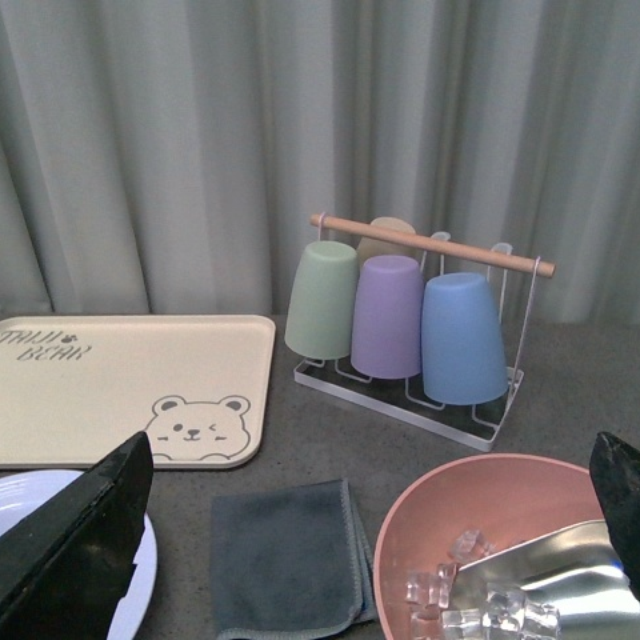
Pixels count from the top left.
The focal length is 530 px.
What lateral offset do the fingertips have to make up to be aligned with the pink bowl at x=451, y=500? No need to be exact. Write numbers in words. right by nine centimetres
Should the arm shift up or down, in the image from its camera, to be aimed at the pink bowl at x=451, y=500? down
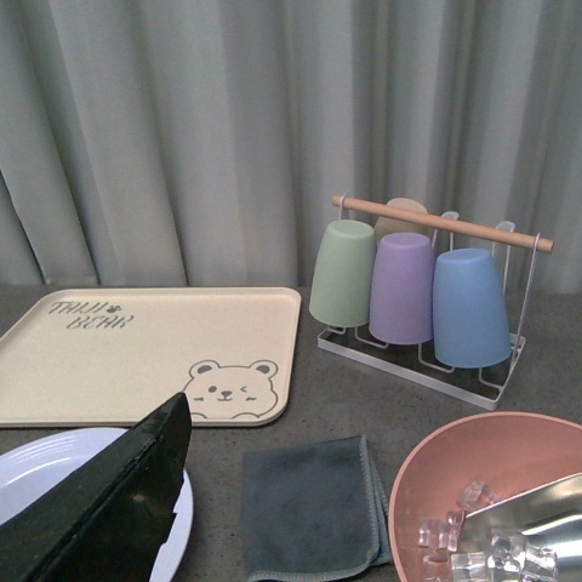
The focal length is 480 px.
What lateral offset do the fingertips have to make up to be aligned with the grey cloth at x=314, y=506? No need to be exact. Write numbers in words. left by three centimetres
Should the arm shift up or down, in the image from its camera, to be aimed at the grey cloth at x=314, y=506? down
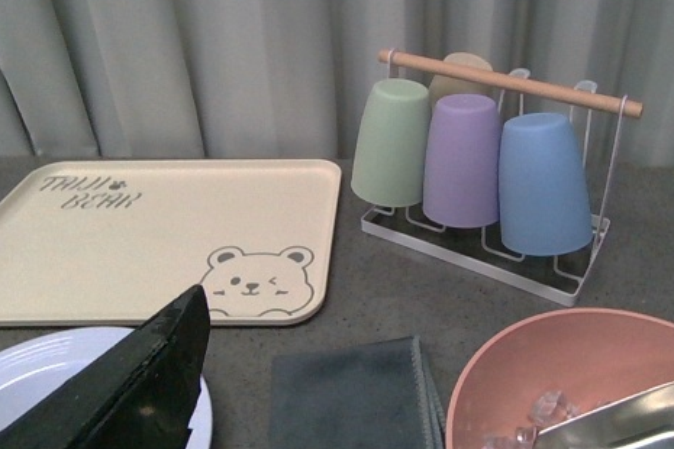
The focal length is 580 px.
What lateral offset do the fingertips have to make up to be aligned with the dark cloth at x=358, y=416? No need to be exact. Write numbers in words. left by three centimetres
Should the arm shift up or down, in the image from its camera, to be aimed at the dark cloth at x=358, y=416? down
